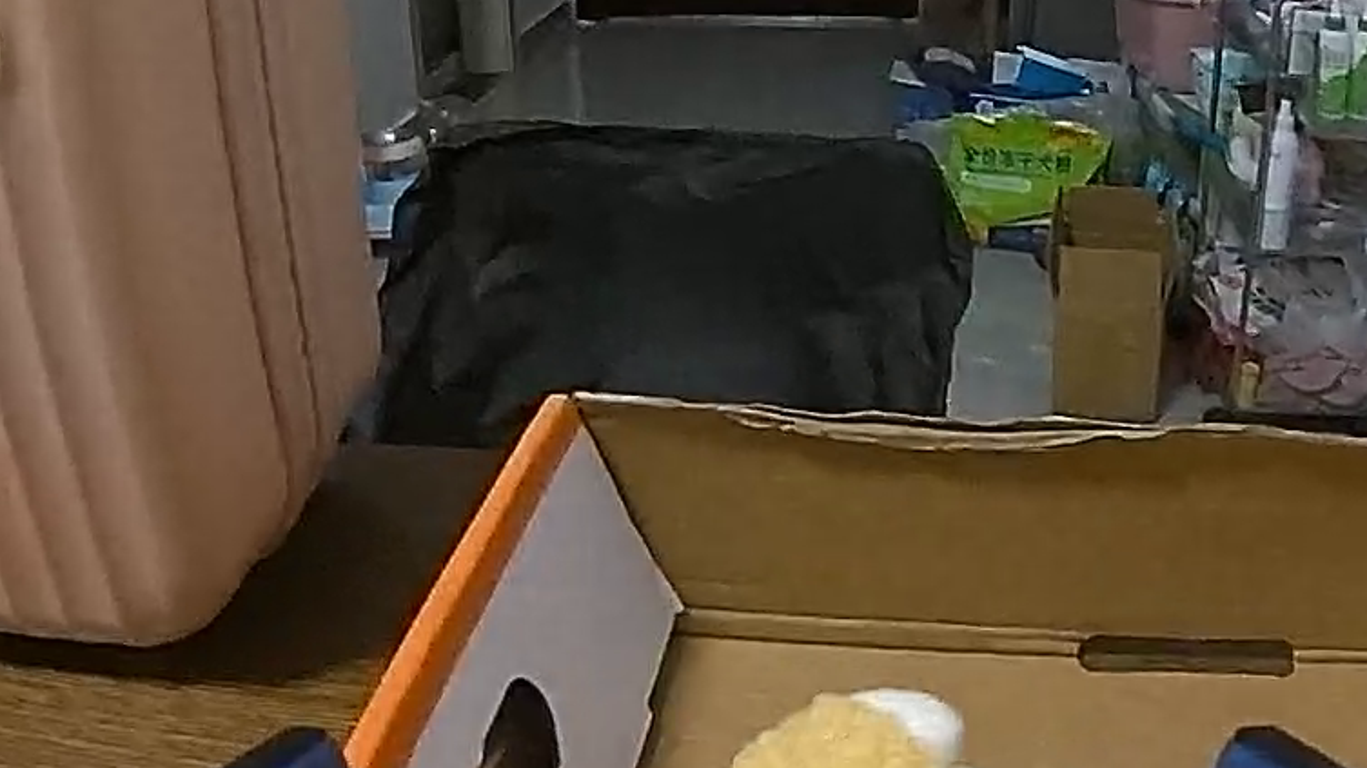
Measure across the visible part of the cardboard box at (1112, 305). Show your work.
True size ≈ 16.5 cm
Edge pixels: (1055, 305), (1166, 305)
Size in the image = 1166 - 1055 = 111 px
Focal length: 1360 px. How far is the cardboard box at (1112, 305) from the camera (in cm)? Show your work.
Distance = focal length × true size / size in the image = 1360 × 16.5 / 111 = 202.2 cm
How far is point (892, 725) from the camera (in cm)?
24.7
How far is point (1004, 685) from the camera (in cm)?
33.9
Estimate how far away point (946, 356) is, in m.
1.033
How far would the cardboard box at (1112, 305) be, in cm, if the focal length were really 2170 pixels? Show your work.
Distance = focal length × true size / size in the image = 2170 × 16.5 / 111 = 322.6 cm
